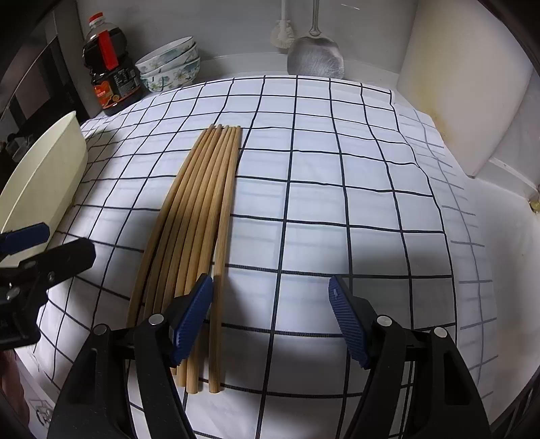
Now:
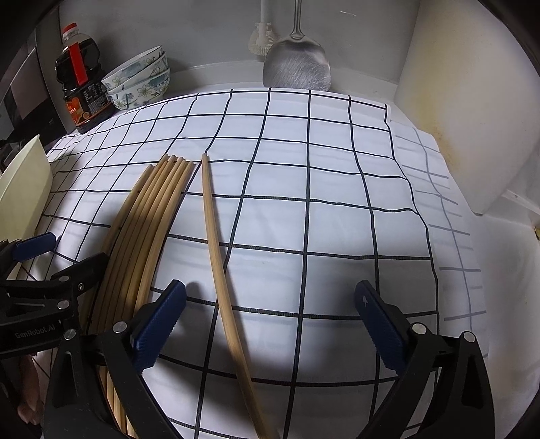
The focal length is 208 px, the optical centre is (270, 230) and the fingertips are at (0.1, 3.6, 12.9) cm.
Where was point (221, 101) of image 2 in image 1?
[256, 84]
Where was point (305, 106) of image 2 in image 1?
[327, 90]
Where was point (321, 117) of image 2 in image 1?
[340, 99]
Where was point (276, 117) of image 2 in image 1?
[305, 98]
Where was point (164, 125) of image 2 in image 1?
[207, 102]
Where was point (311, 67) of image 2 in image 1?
[327, 59]
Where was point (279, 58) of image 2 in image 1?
[300, 51]
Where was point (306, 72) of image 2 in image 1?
[323, 63]
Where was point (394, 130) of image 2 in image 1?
[398, 110]
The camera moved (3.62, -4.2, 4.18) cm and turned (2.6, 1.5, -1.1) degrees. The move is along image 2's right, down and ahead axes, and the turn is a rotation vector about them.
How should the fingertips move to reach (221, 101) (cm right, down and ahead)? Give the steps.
In image 1: (256, 84)
Lens distortion: too large to triangulate
Depth ~ 20.7 cm
Right of the camera ~ -5.9 cm
Down from the camera ~ -15.3 cm
From the fingertips = (right, down, depth) - fingertips = (-5.9, -15.3, 20.7) - (0.1, 3.6, 12.9) = (-6.0, -18.9, 7.8) cm
Is that point where the fingertips would close? no
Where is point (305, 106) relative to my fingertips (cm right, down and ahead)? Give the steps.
In image 1: (327, 90)
Lens distortion: too large to triangulate
Depth ~ 20.0 cm
Right of the camera ~ 3.9 cm
Down from the camera ~ -13.9 cm
From the fingertips = (right, down, depth) - fingertips = (3.9, -13.9, 20.0) - (0.1, 3.6, 12.9) = (3.8, -17.5, 7.1) cm
Is that point where the fingertips would close? no
